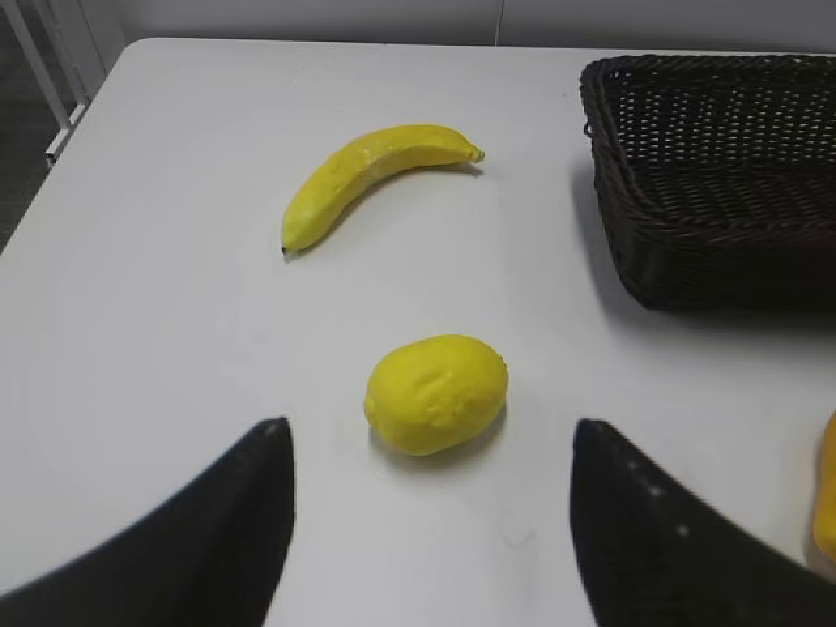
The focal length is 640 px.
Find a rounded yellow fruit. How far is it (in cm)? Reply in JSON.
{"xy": [434, 392], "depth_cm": 33.5}
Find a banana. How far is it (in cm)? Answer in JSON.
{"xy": [371, 176], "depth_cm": 49.7}
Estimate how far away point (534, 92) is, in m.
0.617
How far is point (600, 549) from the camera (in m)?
0.103
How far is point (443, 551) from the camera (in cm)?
33.5
